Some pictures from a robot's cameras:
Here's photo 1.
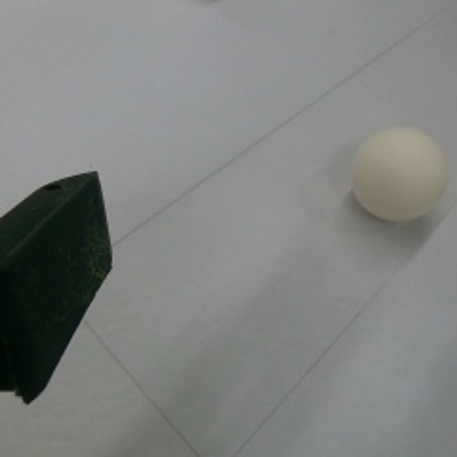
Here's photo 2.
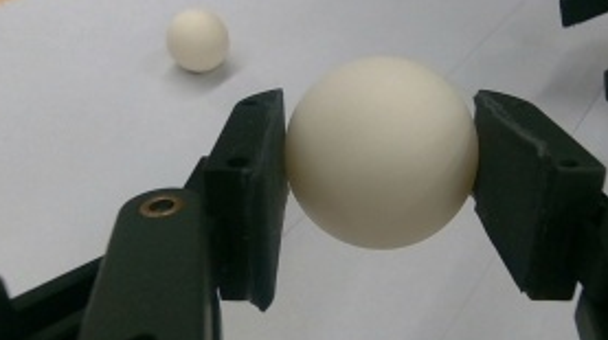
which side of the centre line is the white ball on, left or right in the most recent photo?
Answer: left
